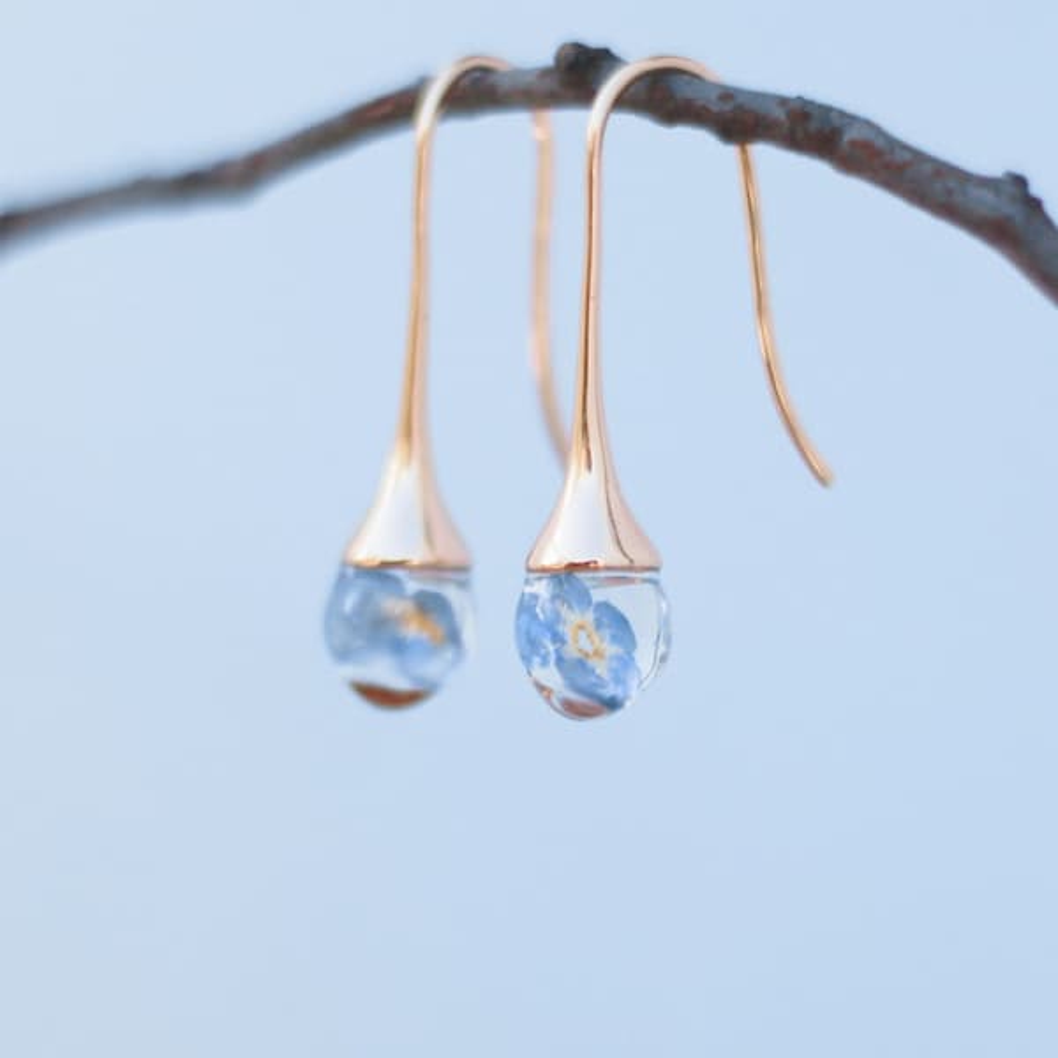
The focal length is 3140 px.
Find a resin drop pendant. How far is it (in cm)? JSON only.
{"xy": [591, 639], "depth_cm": 17.3}
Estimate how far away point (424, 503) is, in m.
0.186
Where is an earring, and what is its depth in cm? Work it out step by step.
Position in the image: (595, 517)
Edges: (579, 718), (685, 62)
Size in pixels = √((685 − 579)² + (718 − 62)²) = 665 px
Real size ≈ 3.7 cm
Distance = focal length × real size / size in pixels = 3140 × 3.7 / 665 = 17.5 cm
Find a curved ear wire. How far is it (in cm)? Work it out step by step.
Position in the image: (591, 462)
Edges: (605, 568), (683, 60)
Size in pixels = √((683 − 605)² + (568 − 60)²) = 514 px
Real size ≈ 2.8 cm
Distance = focal length × real size / size in pixels = 3140 × 2.8 / 514 = 17.1 cm
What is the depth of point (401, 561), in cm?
18.4
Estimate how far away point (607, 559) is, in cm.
17.4
